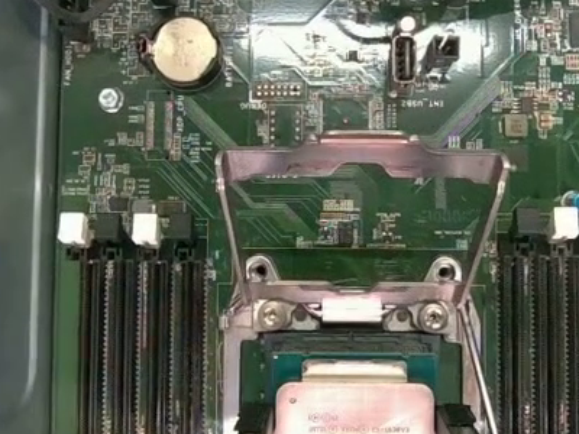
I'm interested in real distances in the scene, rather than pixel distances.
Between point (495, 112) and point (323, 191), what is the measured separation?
0.189 ft

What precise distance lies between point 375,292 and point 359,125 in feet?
0.166

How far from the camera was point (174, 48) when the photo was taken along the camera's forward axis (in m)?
0.172

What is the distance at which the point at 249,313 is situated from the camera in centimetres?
17.0

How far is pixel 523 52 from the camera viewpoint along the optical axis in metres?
0.170

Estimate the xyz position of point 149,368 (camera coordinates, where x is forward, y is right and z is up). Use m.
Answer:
(0.173, -0.041, -0.045)

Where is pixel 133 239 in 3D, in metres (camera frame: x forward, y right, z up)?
(0.159, -0.042, -0.006)

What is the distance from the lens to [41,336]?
172 mm

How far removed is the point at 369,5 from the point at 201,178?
7.4 centimetres

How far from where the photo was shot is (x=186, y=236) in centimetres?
15.9

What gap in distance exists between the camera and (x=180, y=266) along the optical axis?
172mm

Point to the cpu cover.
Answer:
(361, 155)

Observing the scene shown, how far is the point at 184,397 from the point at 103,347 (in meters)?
0.028

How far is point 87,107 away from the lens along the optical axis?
179 mm

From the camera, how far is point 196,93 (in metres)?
0.177
